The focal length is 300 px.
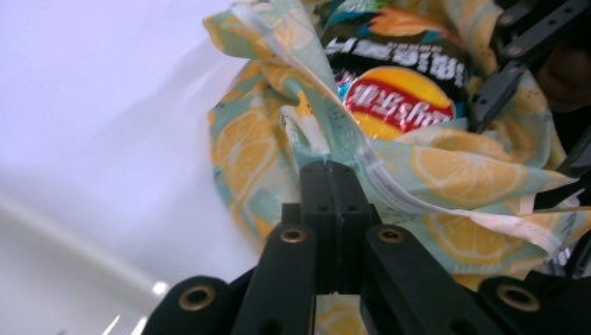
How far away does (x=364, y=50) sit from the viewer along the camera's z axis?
0.627 ft

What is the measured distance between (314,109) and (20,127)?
7.20 inches

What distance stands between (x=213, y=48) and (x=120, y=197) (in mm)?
167

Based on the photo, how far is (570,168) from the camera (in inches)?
5.46

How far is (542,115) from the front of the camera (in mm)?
159

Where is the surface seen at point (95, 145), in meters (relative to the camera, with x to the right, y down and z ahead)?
(-0.124, -0.014, 0.187)

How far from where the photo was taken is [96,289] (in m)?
0.134

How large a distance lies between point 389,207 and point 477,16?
0.529 feet

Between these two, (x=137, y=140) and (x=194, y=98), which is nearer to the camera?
(x=137, y=140)

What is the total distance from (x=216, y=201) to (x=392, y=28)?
168mm

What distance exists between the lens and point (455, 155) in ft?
0.418

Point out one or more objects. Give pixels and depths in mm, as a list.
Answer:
- packet (397,105): 164 mm
- bag (446,173): 121 mm

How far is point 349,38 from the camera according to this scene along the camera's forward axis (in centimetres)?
20.4

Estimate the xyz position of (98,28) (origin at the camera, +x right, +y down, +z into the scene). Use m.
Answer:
(-0.167, -0.117, 0.253)

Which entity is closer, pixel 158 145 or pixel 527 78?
pixel 527 78

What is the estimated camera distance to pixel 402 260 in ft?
0.205

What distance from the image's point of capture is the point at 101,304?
5.12 inches
